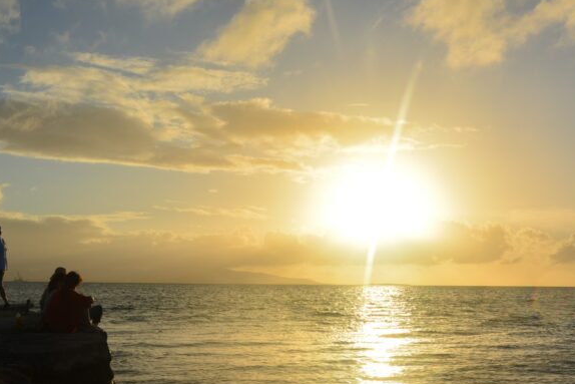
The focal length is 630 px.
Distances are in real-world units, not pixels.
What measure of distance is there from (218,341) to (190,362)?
8175 mm

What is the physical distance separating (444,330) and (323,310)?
3238 cm

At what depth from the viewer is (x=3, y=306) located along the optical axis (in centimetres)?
2170

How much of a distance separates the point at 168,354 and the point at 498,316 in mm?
48327

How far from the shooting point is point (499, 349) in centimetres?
3120

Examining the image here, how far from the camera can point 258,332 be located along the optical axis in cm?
3647

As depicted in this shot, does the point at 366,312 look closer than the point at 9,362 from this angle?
No

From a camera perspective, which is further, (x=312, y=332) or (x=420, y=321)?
(x=420, y=321)

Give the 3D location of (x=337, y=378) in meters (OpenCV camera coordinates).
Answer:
(1.47, 5.72, 19.55)

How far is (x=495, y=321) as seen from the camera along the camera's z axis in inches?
2207

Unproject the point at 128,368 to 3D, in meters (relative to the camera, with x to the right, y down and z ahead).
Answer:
(-5.27, 5.88, 20.38)

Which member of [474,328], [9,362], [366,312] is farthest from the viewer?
[366,312]

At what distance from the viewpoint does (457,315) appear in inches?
2636

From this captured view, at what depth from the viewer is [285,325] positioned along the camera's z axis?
44.0m

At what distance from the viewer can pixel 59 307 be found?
1464 cm

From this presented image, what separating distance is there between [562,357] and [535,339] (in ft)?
32.1

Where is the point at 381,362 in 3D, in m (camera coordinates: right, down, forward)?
(3.49, 6.50, 24.52)

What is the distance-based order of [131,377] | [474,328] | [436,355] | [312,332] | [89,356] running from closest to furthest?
[89,356], [131,377], [436,355], [312,332], [474,328]

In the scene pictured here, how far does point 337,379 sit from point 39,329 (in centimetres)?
916

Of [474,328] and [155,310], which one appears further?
[155,310]

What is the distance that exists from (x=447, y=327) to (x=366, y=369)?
27748mm

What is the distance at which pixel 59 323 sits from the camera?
1461 centimetres

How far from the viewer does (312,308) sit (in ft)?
264
